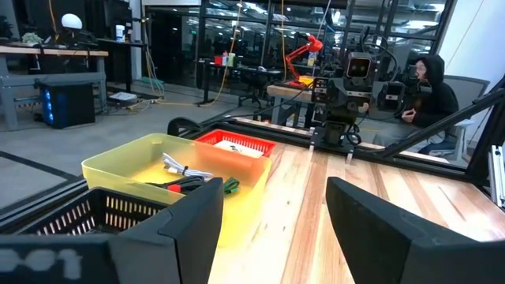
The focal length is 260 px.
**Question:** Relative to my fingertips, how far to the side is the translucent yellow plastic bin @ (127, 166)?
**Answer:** 238 mm left

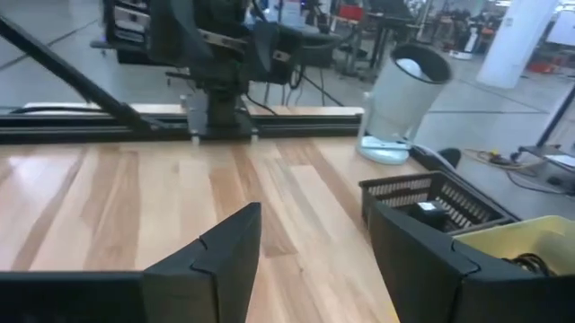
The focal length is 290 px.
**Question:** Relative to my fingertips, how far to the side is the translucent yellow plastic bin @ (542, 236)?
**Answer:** 300 mm right

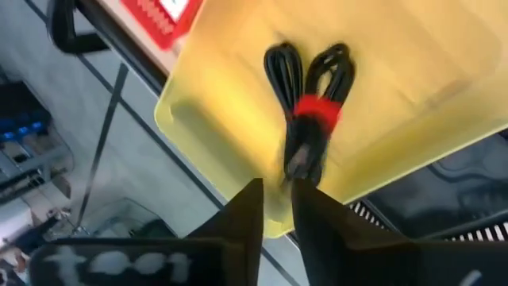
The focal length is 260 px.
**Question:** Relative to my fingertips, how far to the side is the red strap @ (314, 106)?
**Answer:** 39 mm right

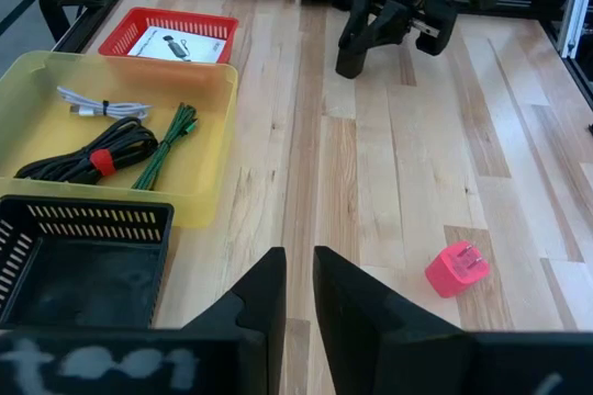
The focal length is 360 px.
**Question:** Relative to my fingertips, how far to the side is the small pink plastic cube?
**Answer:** 149 mm right

